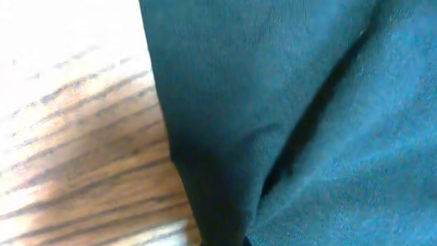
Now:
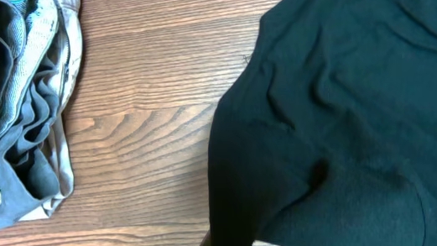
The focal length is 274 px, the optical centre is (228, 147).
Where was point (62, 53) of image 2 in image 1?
out of view
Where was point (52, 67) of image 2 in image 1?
out of view
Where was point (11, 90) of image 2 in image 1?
out of view
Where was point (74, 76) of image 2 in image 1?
out of view
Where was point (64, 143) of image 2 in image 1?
out of view
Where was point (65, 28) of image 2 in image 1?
out of view
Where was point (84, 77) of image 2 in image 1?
out of view
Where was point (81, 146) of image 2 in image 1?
out of view
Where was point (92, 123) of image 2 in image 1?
out of view
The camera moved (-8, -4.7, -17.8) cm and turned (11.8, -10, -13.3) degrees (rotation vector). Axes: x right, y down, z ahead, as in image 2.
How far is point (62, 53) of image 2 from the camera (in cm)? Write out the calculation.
Match in image 1: out of view, so can't triangulate
Depth ≈ 26.8 cm
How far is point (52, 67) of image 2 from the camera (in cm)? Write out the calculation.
Match in image 1: out of view, so can't triangulate
Depth ≈ 26.1 cm
